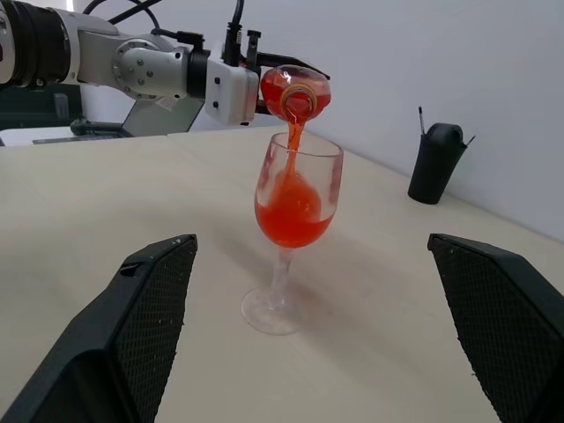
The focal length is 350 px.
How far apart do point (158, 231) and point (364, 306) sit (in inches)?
10.06

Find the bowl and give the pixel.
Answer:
[293,145]

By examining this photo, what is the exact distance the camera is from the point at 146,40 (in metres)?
0.304

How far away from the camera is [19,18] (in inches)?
10.73

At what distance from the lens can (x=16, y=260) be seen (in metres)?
0.342

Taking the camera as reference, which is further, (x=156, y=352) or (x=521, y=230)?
(x=521, y=230)

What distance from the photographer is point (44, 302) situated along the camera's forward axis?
30.3 cm

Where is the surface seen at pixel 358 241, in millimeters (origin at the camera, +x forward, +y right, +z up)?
(487, 112, -43)

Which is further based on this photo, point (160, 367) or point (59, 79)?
point (59, 79)

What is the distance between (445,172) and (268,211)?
1.523 ft

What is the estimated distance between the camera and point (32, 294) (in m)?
0.309

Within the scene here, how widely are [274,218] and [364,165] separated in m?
0.548

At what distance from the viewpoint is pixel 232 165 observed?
0.662 m

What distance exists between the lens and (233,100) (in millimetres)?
281

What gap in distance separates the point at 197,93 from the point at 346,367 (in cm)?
28.3

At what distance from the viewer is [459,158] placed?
62.1 centimetres

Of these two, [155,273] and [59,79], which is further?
[59,79]

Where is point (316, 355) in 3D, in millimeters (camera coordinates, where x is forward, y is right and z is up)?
(303, 34, -127)
